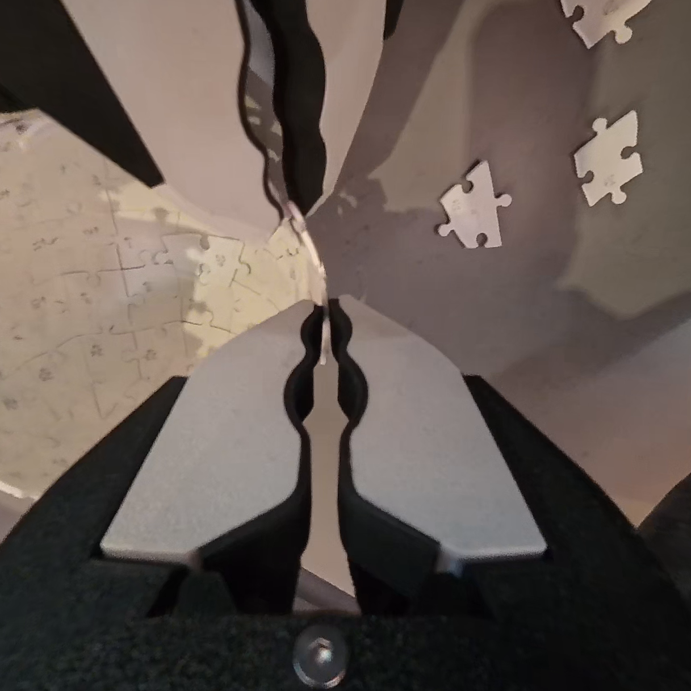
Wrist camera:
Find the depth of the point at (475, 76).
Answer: Looks like 19.3 centimeters.
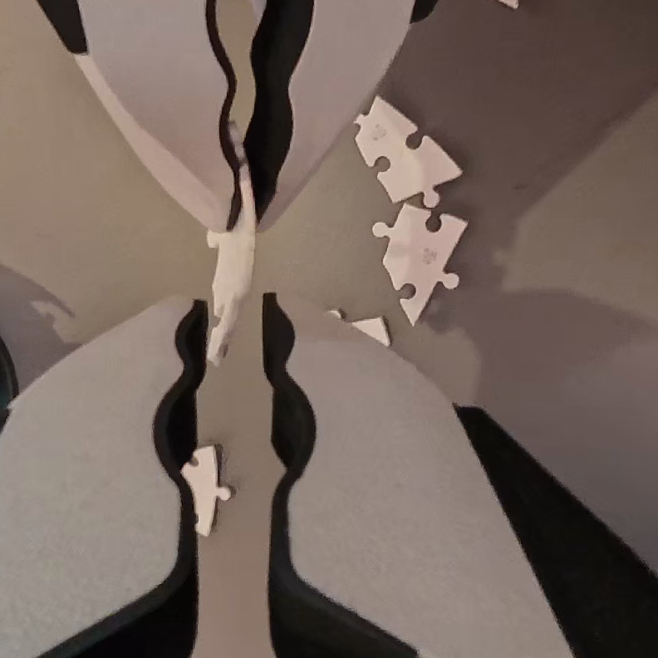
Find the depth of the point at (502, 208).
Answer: Looks like 24.4 centimeters.
